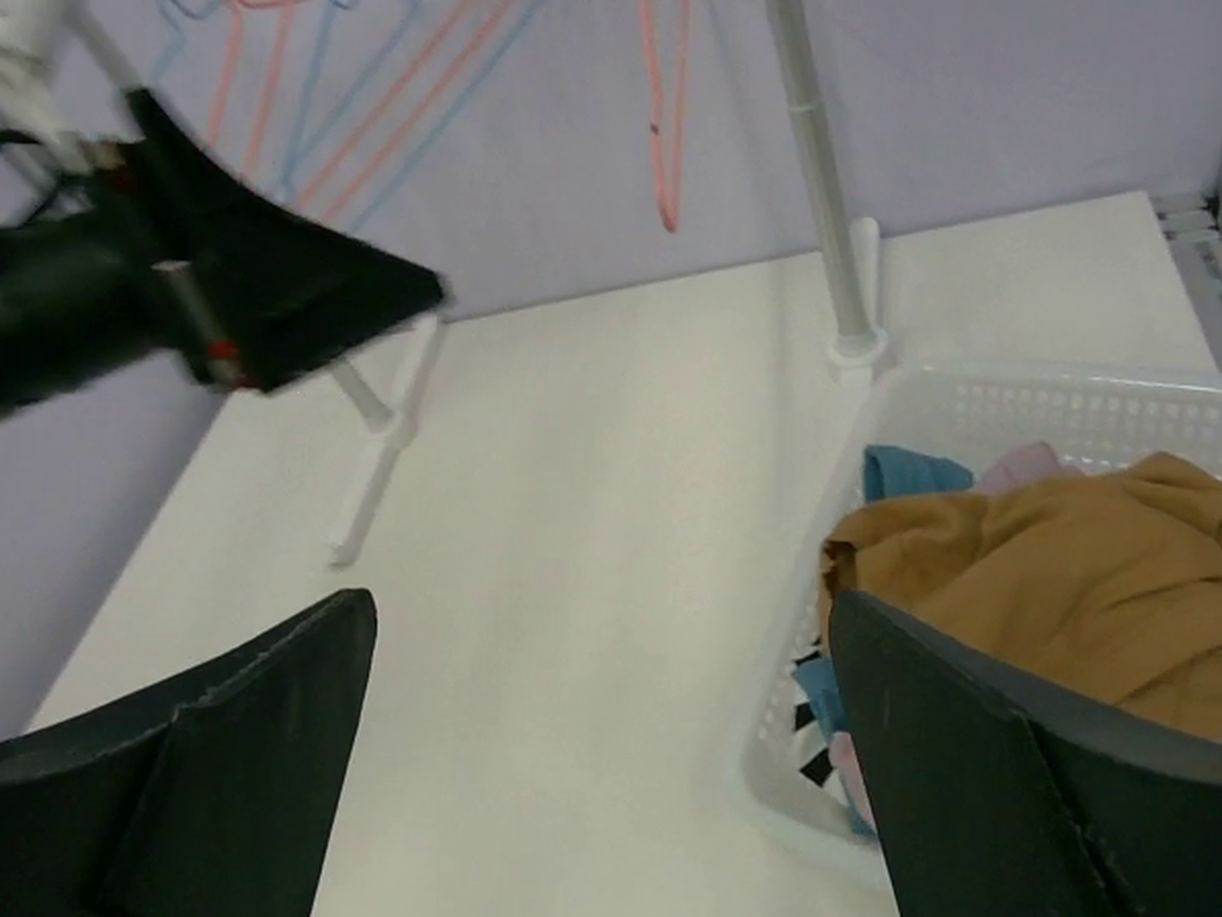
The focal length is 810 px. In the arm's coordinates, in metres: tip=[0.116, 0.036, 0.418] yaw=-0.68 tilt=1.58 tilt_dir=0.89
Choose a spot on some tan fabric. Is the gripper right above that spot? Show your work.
Tan fabric: pixel (1100, 583)
Where the gripper would land: below the image
Offset right in the image ≈ 0.152 m
Offset up in the image ≈ 0.124 m
Image right, in the arm's axes = (cos(yaw), sin(yaw)) = (cos(-0.68), sin(-0.68)) = (0.778, -0.629)
Image up, in the arm's axes = (-sin(yaw), cos(yaw)) = (0.629, 0.778)
Move = offset right * image right + offset up * image up = 0.152 * (0.778, -0.629) + 0.124 * (0.629, 0.778) = (0.196, 0.001) m
New position = tip + move = (0.116, 0.036) + (0.196, 0.001) = (0.312, 0.037) m
Length of the move = sqrt(0.196^2 + 0.001^2) = 0.196 m
Lined up (within 0.02 m)? 0.196 >= 0.02, so no
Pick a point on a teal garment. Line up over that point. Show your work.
Teal garment: pixel (894, 470)
Where the gripper would land: below the image
Offset right in the image ≈ 0.085 m
Offset up in the image ≈ 0.248 m
Image right, in the arm's axes = (cos(yaw), sin(yaw)) = (cos(-0.68), sin(-0.68)) = (0.778, -0.629)
Image up, in the arm's axes = (-sin(yaw), cos(yaw)) = (0.629, 0.778)
Move = offset right * image right + offset up * image up = 0.085 * (0.778, -0.629) + 0.248 * (0.629, 0.778) = (0.222, 0.139) m
New position = tip + move = (0.116, 0.036) + (0.222, 0.139) = (0.338, 0.175) m
Length of the move = sqrt(0.222^2 + 0.139^2) = 0.262 m
Lined up before the move (within 0.02 m)? 0.262 >= 0.02, so no
